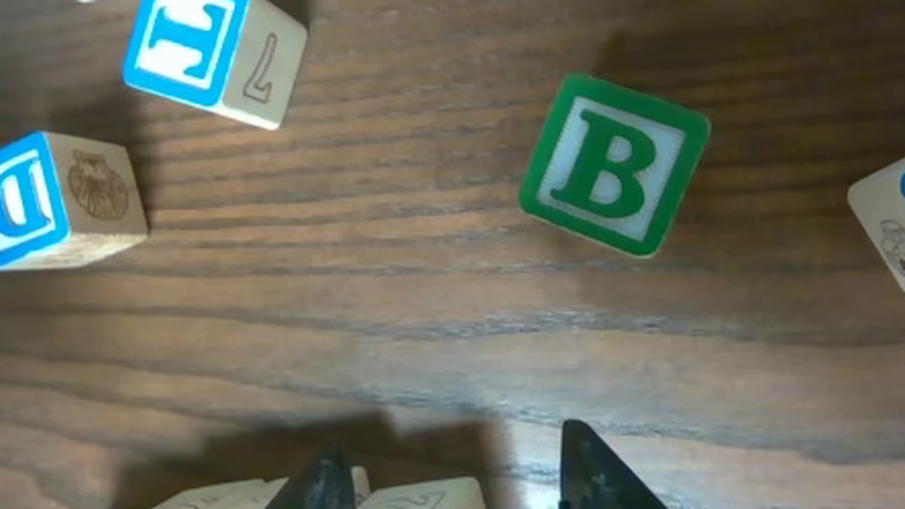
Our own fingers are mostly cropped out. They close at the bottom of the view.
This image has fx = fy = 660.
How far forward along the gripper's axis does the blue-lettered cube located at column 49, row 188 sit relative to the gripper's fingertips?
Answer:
roughly 9.0 cm
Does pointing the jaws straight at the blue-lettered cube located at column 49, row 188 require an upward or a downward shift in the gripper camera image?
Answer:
up
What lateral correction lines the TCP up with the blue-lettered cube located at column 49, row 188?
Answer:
10.1 cm to the left
